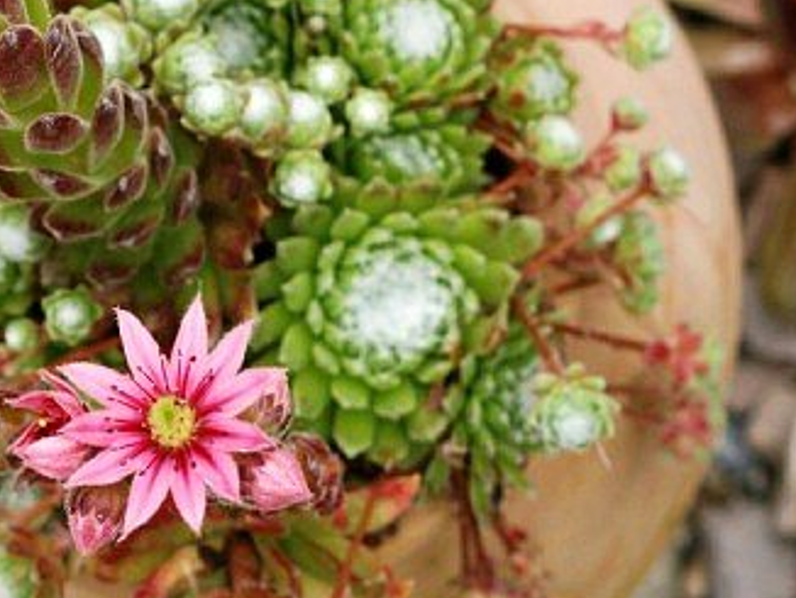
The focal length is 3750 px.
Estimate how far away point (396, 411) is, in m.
0.570
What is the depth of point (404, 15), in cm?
58.1
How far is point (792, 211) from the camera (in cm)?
82.0
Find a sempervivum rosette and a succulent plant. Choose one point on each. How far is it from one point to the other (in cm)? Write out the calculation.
Sempervivum rosette: pixel (389, 313), depth ≈ 56.2 cm
Succulent plant: pixel (247, 179), depth ≈ 59.0 cm
Offset in the image plane ≈ 3.0 cm
Depth offset = 59.0 − 56.2 = 2.8 cm
Total distance = √(offset in the image plane² + depth offset²) = √(3.0² + 2.8²) = 4.1 cm
